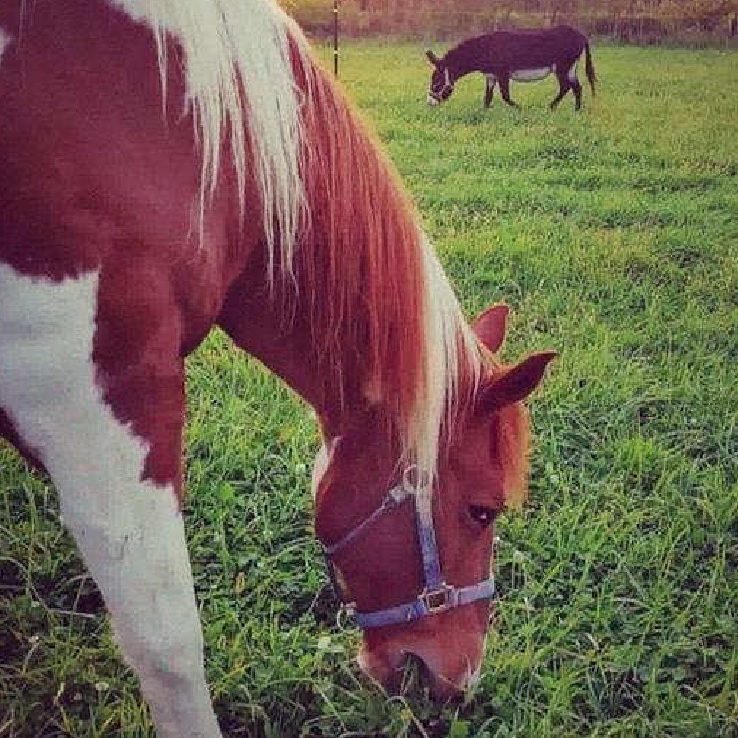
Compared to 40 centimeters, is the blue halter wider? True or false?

false

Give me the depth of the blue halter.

216 centimeters

